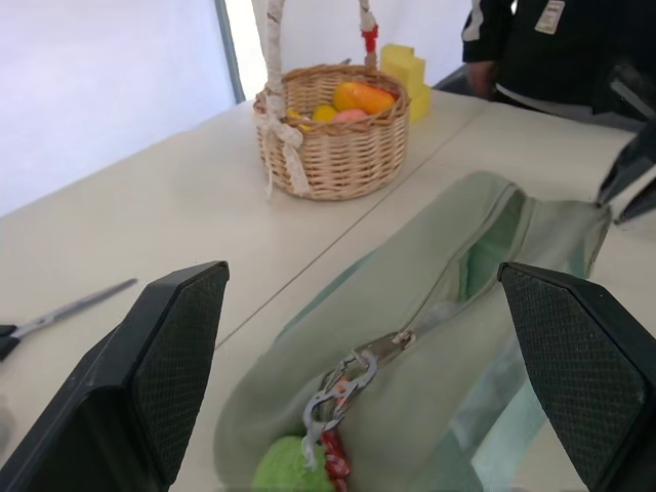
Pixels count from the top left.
- measured depth of pixel (219, 21): 835 mm
- camera-nearest of the metal clasp located at (334, 395) and pixel (127, 268): The metal clasp located at (334, 395)
- deeper of pixel (92, 152) and pixel (432, 274): Pixel (92, 152)
